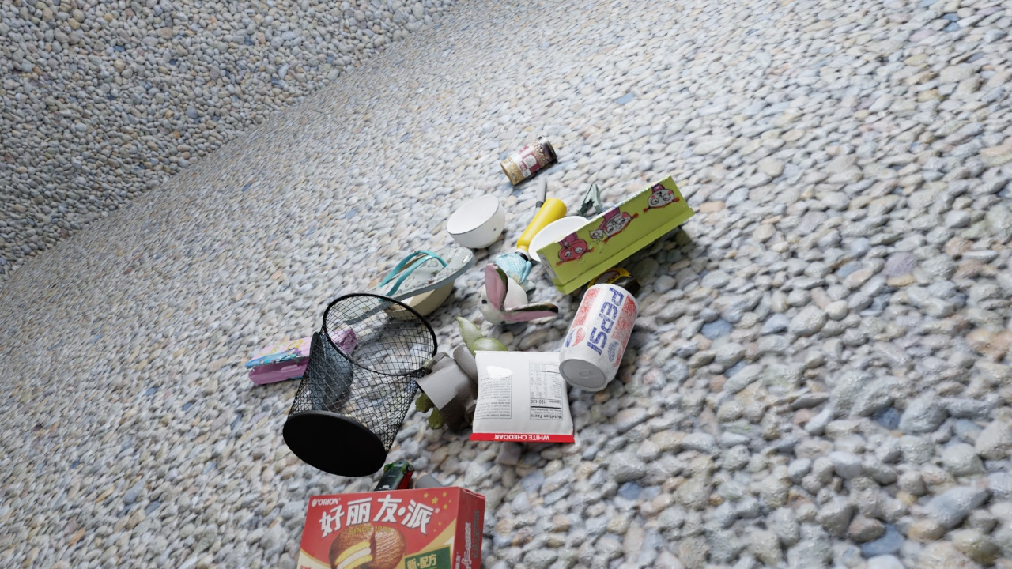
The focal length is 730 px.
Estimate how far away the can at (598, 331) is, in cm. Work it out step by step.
Opposite edges: (616, 285), (577, 388)
Actual span ≈ 14.7 cm
Span in the image = √((616 - 577)² + (388 - 285)²) = 110 px
Depth = focal length × actual span / span in the image = 730 × 14.7 / 110 = 97.6 cm
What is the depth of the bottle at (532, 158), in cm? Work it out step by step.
Opposite edges: (505, 174), (552, 146)
Actual span ≈ 11.2 cm
Span in the image = √((552 - 505)² + (174 - 146)²) = 55 px
Depth = focal length × actual span / span in the image = 730 × 11.2 / 55 = 148.7 cm
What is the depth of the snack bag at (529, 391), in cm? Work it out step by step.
Opposite edges: (472, 423), (573, 423)
Actual span ≈ 13.3 cm
Span in the image = 573 - 472 = 101 px
Depth = focal length × actual span / span in the image = 730 × 13.3 / 101 = 96.1 cm
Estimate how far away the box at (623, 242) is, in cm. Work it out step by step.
Opposite edges: (549, 274), (683, 196)
Actual span ≈ 23.3 cm
Span in the image = √((683 - 549)² + (274 - 196)²) = 155 px
Depth = focal length × actual span / span in the image = 730 × 23.3 / 155 = 109.7 cm
